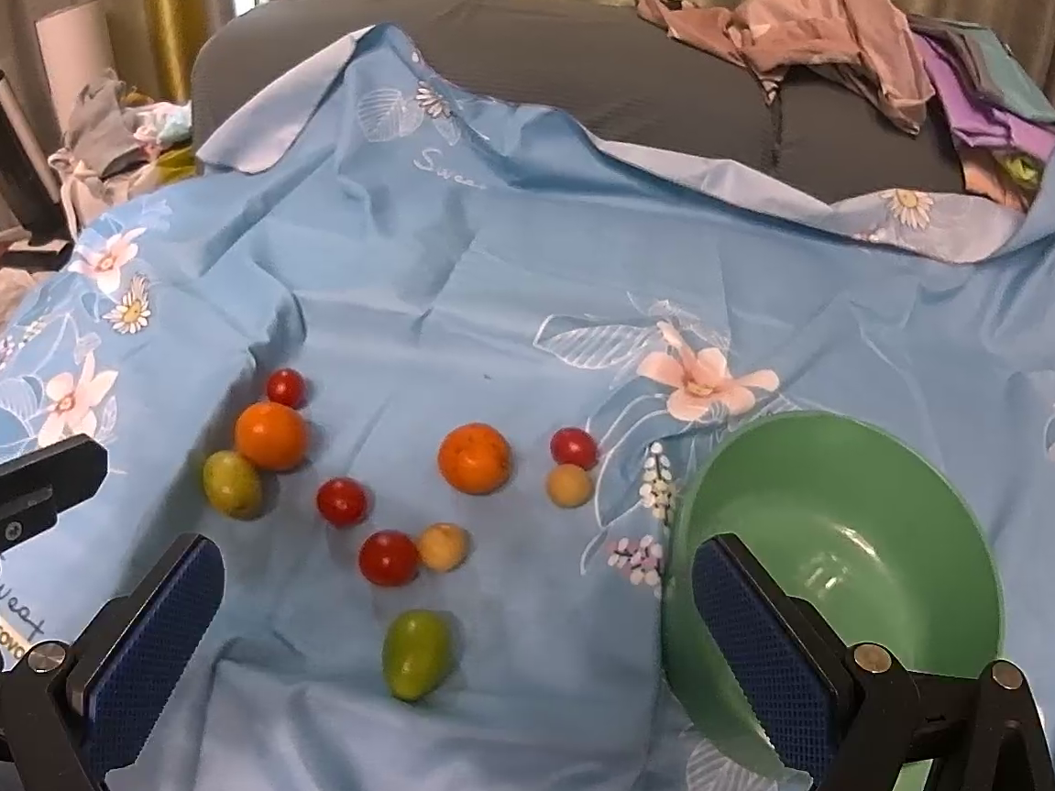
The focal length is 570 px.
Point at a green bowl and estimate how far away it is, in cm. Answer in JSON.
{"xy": [862, 532], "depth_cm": 27.6}
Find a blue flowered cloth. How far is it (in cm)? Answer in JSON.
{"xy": [449, 256], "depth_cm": 47.8}
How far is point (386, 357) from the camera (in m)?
0.415
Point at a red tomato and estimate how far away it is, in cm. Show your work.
Pixel: (388, 557)
Edge pixels: (358, 558), (419, 558)
Apparent span = 419 - 358 = 61 px
Actual span ≈ 3.2 cm
Distance from the camera = focal length * actual span / apparent span = 570 * 3.2 / 61 = 29.9 cm
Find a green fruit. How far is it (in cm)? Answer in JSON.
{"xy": [418, 641], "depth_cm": 24.0}
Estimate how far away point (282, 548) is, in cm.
30.5
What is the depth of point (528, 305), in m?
0.428
